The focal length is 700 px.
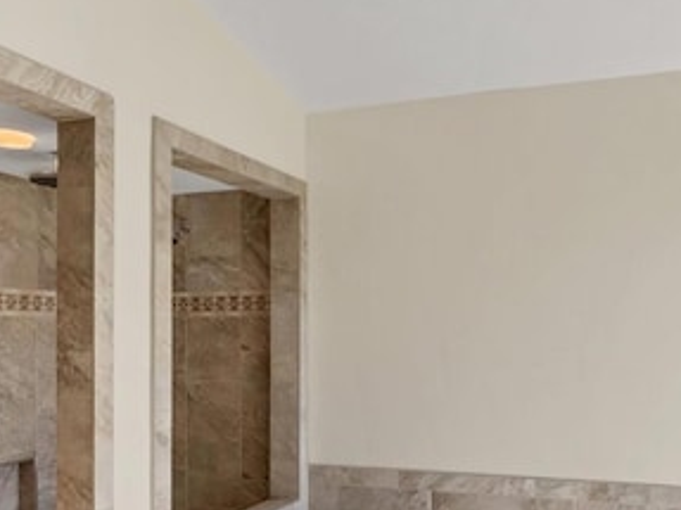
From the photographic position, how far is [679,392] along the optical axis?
2645 mm

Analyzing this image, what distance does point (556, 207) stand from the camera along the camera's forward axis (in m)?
2.93

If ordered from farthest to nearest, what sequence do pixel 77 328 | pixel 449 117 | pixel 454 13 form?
pixel 449 117
pixel 454 13
pixel 77 328

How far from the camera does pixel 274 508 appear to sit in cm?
309

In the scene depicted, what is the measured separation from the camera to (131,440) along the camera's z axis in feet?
7.53

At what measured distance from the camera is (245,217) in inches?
148

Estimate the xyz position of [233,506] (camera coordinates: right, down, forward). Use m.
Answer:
(-0.55, 1.33, 3.61)

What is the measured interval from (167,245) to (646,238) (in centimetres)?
185

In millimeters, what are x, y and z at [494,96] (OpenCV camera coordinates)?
(679, -675, 3095)

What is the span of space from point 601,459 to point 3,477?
2.95 m

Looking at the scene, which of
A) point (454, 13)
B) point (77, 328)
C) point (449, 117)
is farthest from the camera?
point (449, 117)

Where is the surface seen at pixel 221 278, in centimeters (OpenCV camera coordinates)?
(-62, 14, 380)

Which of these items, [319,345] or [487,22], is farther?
[319,345]

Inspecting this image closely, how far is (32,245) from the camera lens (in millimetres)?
3873

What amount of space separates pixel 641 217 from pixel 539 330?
62cm

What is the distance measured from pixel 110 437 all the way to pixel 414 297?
4.83 ft

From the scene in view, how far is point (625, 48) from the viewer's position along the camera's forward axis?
2.71 m

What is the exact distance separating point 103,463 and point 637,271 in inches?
82.7

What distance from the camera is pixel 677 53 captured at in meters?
2.68

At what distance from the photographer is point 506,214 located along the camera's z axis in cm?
302

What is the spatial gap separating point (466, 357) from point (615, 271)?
72 cm

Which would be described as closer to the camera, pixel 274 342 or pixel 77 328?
pixel 77 328

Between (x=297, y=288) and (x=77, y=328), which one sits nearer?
(x=77, y=328)
